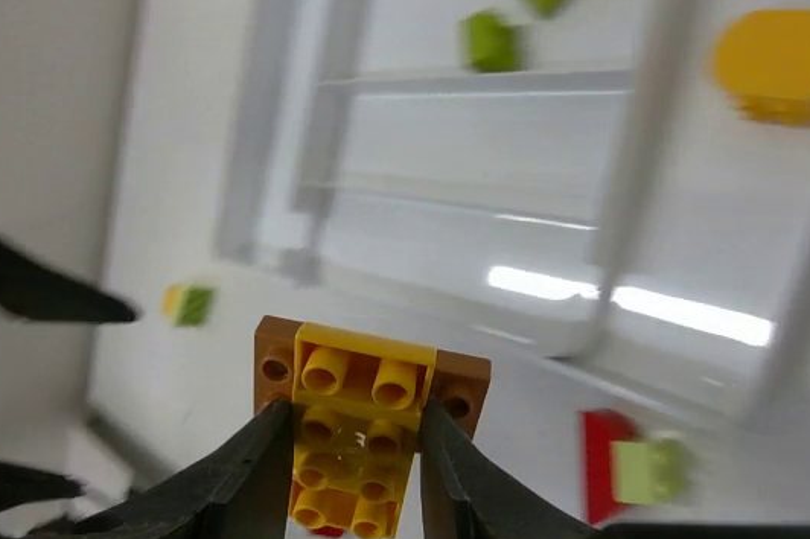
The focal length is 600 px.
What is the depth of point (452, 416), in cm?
14.4
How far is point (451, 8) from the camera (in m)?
0.430
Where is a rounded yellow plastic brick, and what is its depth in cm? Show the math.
Position in the image: (784, 61)
Edge pixels: (783, 9), (783, 122)
Apparent span = 122 - 9 = 113 px
Real span ≈ 4.9 cm
Distance = focal length * real span / apparent span = 600 * 4.9 / 113 = 26.0 cm
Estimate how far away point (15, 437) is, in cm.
81.4
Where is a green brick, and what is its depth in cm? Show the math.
Position in the image: (649, 468)
Edge pixels: (648, 441), (651, 503)
Apparent span = sqrt((651 - 648)^2 + (503 - 441)^2) = 62 px
Real span ≈ 3.1 cm
Distance = focal length * real span / apparent span = 600 * 3.1 / 62 = 30.0 cm
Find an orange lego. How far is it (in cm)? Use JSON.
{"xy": [358, 389], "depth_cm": 13.8}
